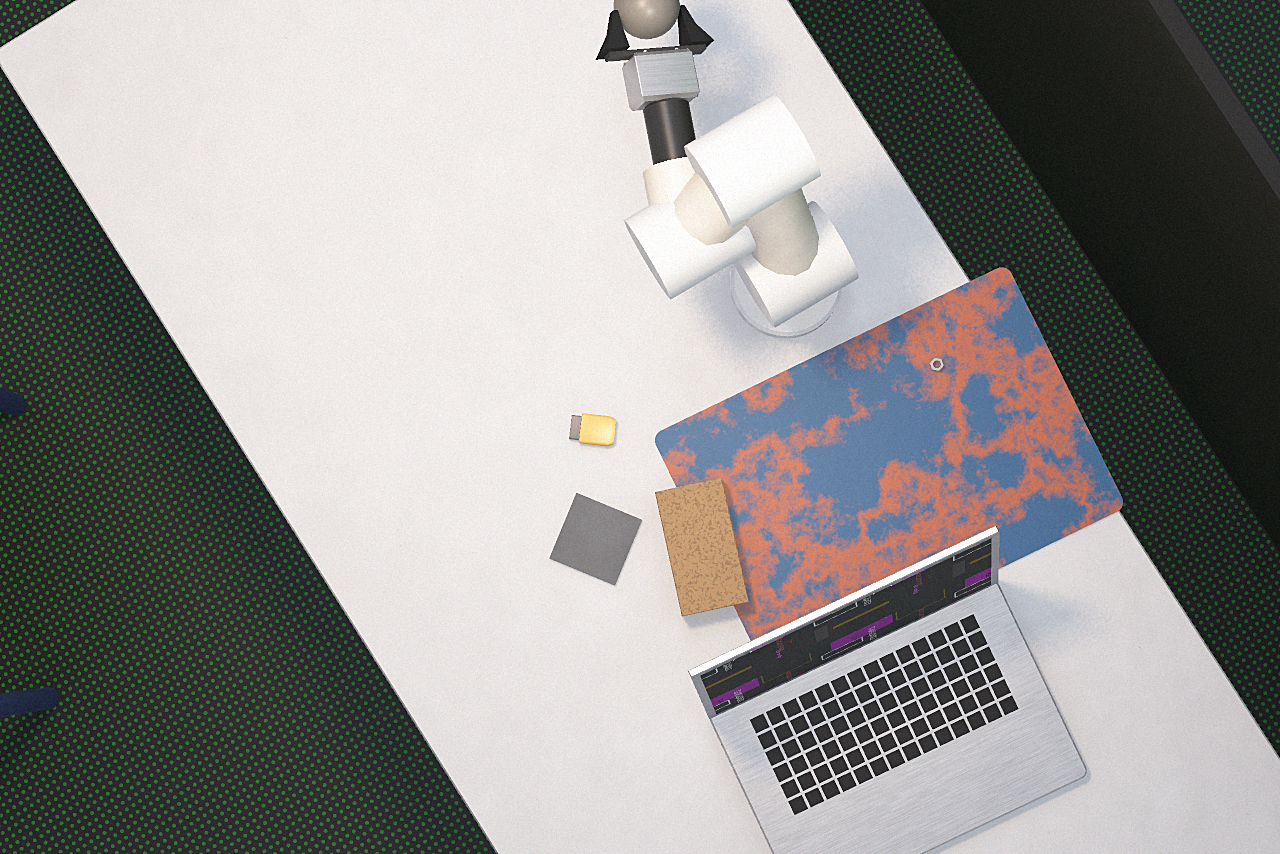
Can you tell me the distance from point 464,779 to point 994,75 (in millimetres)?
1167

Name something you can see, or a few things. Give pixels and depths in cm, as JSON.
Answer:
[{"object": "plug", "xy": [593, 429], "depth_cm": 313.3}, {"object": "box", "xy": [701, 547], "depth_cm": 310.3}]

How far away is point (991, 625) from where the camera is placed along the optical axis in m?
3.12

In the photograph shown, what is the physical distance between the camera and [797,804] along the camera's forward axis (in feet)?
10.19

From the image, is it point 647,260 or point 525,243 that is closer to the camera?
point 647,260

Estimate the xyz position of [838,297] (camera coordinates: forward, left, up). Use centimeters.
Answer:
(312.0, -21.1, 13.8)

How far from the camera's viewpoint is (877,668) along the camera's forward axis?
3.12m

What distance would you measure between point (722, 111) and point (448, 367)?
40.4cm

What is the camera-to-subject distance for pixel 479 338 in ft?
10.34

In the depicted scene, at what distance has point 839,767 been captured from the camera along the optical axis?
3109 millimetres

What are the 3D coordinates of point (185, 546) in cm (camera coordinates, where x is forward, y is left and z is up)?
(377.1, 58.4, -15.3)

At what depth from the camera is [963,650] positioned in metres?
3.12

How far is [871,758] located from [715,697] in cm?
19.7

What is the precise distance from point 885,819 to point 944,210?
99.0 centimetres

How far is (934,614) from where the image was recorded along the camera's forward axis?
3.12 metres

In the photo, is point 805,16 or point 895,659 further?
point 805,16

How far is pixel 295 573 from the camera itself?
3.77 m
